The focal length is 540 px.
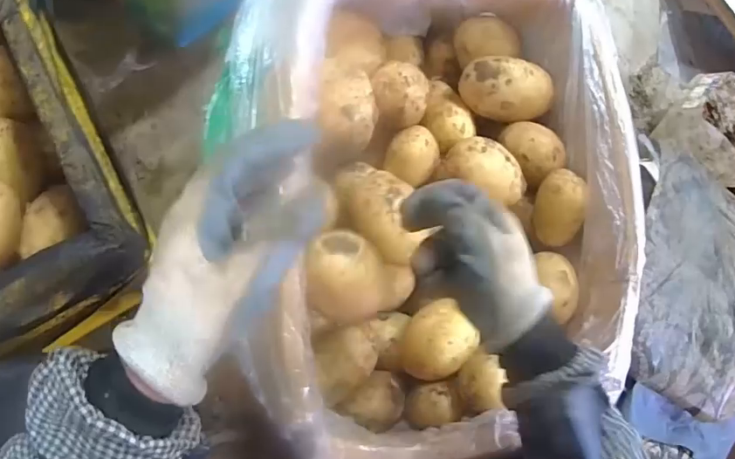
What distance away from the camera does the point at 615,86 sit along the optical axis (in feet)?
1.75

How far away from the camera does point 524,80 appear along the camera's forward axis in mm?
593

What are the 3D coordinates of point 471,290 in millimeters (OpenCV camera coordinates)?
(74, 43, 373)

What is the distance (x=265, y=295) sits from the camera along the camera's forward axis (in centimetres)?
24.5

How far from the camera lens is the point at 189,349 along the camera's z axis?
0.23 m

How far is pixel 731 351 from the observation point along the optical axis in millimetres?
620

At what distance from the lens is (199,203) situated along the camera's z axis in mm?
246

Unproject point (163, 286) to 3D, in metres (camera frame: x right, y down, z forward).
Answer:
(-0.094, 0.026, 0.236)

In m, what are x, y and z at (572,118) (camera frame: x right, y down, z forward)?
(0.230, -0.125, 0.565)

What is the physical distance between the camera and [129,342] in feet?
0.77

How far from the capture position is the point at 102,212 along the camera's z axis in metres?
0.32

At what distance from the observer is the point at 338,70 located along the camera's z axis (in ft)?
1.63

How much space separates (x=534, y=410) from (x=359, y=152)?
0.32m
